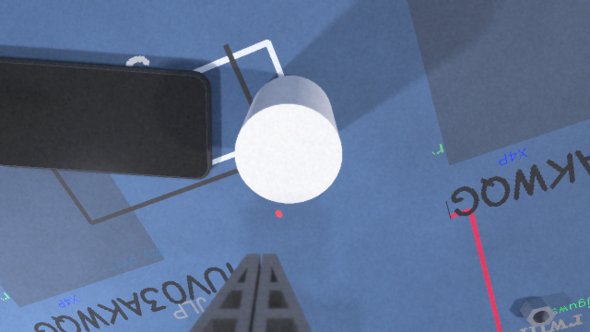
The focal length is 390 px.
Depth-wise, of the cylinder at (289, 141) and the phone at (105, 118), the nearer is the cylinder.
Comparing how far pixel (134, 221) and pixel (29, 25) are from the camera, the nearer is pixel (29, 25).
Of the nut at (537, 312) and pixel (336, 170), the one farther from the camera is the nut at (537, 312).
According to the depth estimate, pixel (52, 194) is 27.4 cm from the camera.
